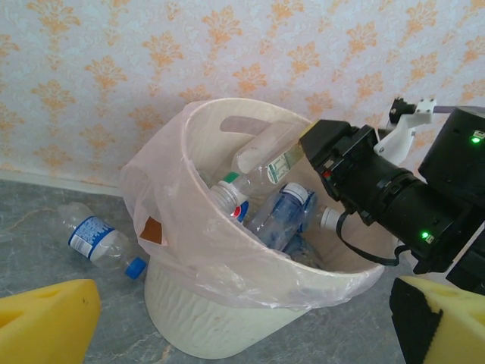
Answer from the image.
* **the bin at x=198, y=319 left/right from fingers:** 0.051m to the left
* **the bin at x=198, y=319 above/below tool axis (wrist cam):** 0.222m down
* **TCP approach distance the bin at x=198, y=319:** 0.171m
